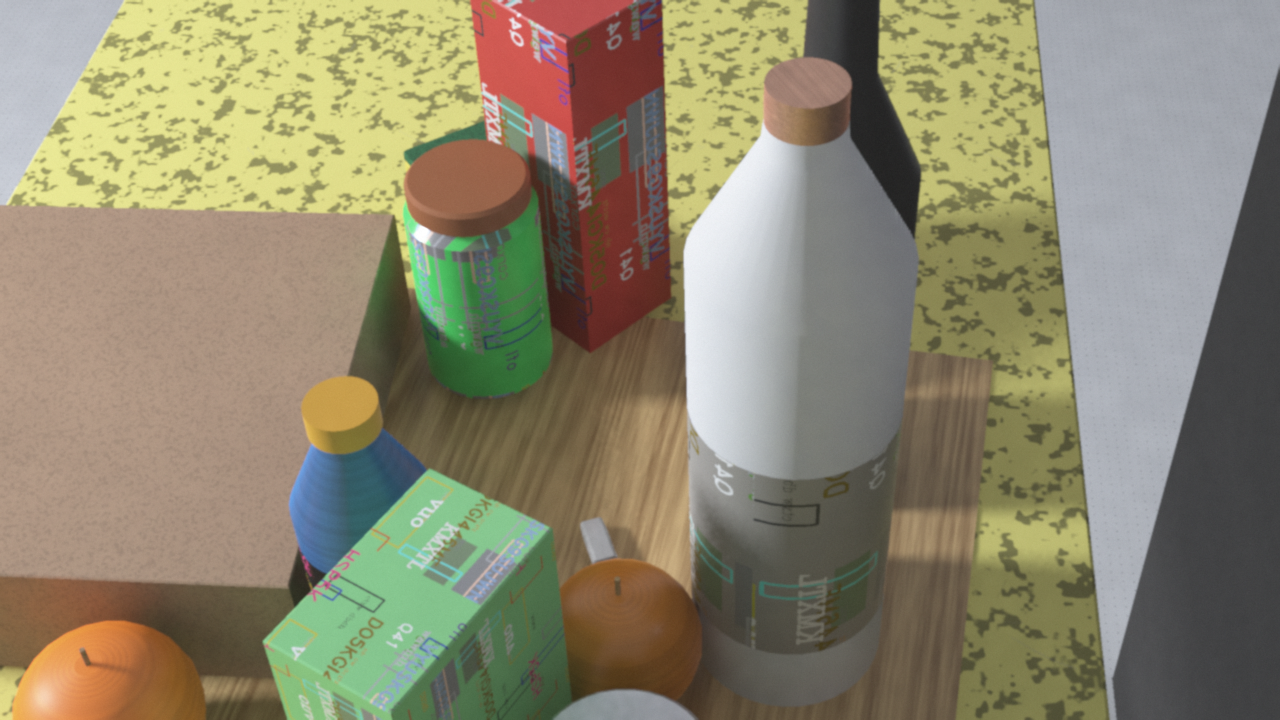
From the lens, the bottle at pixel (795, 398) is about 25in away.
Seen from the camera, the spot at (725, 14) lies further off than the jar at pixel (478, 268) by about 13in.
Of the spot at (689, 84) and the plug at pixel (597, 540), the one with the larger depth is the spot at (689, 84).
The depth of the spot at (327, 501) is 27in.
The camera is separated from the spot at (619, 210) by 35in.
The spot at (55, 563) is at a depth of 30in.
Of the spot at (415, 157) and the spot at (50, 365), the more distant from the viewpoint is the spot at (415, 157).
